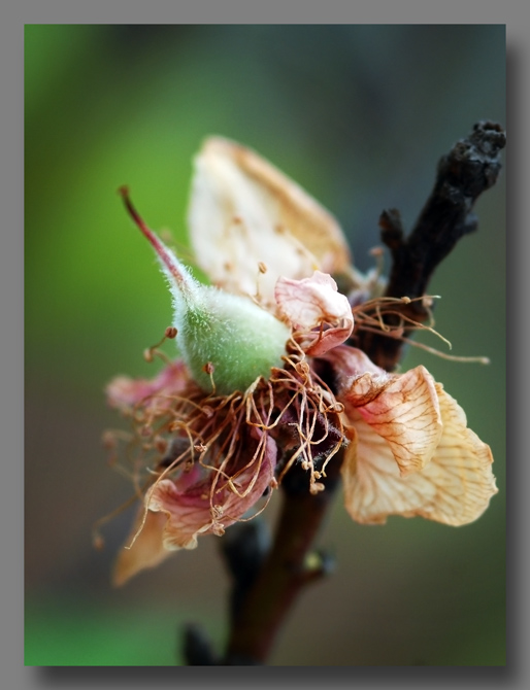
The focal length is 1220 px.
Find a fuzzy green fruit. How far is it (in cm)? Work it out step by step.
Position in the image: (217, 325)
Endpoints: (120, 190), (266, 377)
Apparent span = √((266 − 120)² + (377 − 190)²) = 237 px
Actual span ≈ 1.4 cm
Depth = focal length × actual span ÷ apparent span = 1220 × 1.4 ÷ 237 = 7.2 cm
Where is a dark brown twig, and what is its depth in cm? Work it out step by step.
Position in the image: (304, 509)
Endpoints: (230, 661), (486, 122)
Apparent span = √((486 − 230)² + (661 − 122)²) = 597 px
Actual span ≈ 3.7 cm
Depth = focal length × actual span ÷ apparent span = 1220 × 3.7 ÷ 597 = 7.6 cm
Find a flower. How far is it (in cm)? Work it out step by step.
Position in the image: (280, 379)
Endpoints: (197, 157), (358, 521)
Apparent span = √((358 − 197)² + (521 − 157)²) = 398 px
Actual span ≈ 2.3 cm
Depth = focal length × actual span ÷ apparent span = 1220 × 2.3 ÷ 398 = 7.1 cm
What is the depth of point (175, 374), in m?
0.08
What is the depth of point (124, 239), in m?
0.11
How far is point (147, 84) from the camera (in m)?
0.11
